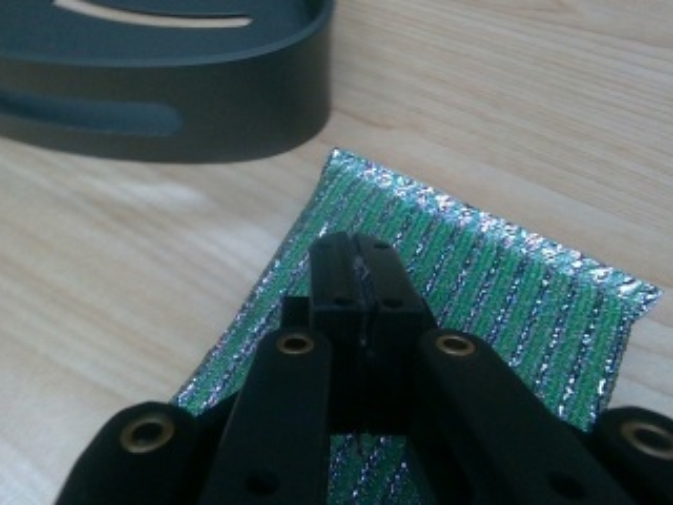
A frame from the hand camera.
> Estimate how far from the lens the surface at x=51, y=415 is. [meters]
0.112 meters.
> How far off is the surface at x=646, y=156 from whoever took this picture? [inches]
6.3 inches.
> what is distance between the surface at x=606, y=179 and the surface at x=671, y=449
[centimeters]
11.9 centimeters.
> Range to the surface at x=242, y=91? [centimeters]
12.4 centimeters.
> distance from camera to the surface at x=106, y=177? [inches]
5.7 inches.
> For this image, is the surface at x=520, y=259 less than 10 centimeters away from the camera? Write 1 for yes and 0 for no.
0
